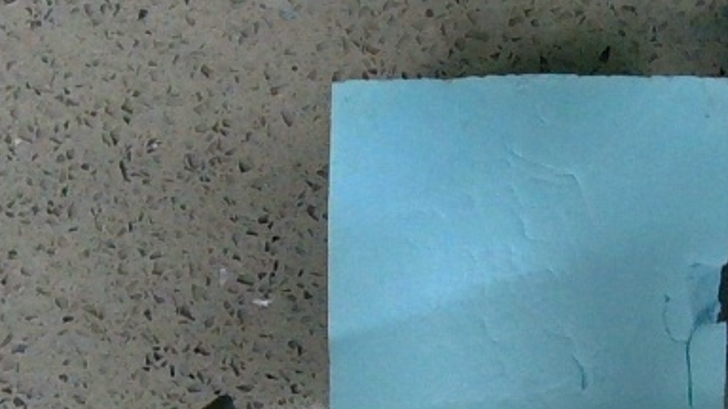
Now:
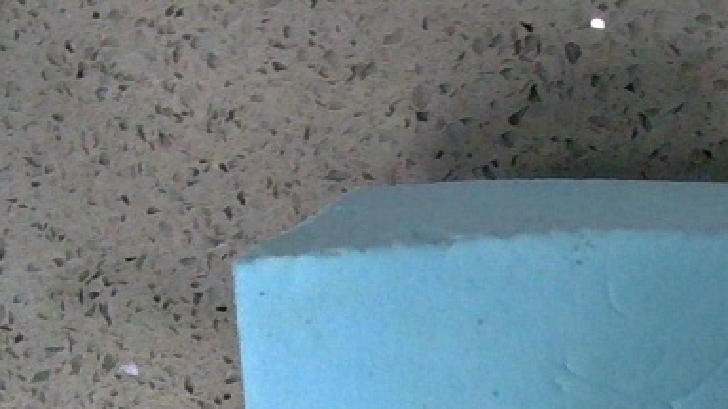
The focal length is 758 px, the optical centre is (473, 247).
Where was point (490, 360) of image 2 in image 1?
moved
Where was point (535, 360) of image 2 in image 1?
moved
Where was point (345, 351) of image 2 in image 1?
moved
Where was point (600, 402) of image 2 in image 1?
moved
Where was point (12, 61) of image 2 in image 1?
out of view
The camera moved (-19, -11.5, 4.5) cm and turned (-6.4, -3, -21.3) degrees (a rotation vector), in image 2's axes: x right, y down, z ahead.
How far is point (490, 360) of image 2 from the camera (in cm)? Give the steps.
Match in image 1: it moved, so can't triangulate
Depth by eye ~ 5.9 cm
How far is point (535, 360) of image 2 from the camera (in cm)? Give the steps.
Match in image 1: it moved, so can't triangulate
Depth by eye ~ 5.9 cm
